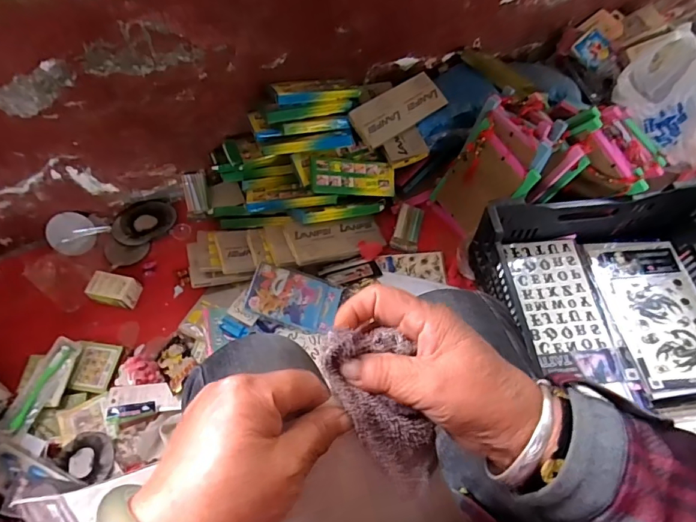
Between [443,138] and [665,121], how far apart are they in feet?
1.673

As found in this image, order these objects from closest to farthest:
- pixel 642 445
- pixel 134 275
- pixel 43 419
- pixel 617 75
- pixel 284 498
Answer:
pixel 284 498, pixel 642 445, pixel 43 419, pixel 134 275, pixel 617 75

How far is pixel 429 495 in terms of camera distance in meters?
0.291

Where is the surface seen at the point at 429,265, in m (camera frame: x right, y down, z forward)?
(0.170, 0.009, 0.924)

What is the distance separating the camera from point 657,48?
90.8 centimetres

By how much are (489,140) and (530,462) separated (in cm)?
71.0

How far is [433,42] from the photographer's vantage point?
39.53 inches

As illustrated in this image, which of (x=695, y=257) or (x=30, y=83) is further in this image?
(x=695, y=257)

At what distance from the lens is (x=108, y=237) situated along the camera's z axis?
0.967 metres

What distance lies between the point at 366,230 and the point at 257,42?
0.414 meters

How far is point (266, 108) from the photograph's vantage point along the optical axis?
869mm

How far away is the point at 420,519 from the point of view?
29.2 cm

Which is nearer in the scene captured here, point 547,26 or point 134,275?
point 134,275

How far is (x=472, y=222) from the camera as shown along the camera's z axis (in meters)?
0.916

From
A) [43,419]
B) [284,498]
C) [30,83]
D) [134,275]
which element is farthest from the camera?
[134,275]

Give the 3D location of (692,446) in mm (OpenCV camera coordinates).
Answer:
(188, 101, 243)

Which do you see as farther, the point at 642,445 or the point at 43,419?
the point at 43,419

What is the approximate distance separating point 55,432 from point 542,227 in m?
0.962

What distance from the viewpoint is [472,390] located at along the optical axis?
0.229 m

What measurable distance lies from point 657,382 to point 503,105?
565mm

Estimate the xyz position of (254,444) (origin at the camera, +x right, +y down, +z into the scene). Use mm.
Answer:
(-41, 81, 196)

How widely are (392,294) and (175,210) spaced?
2.874 ft

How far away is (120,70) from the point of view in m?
0.758
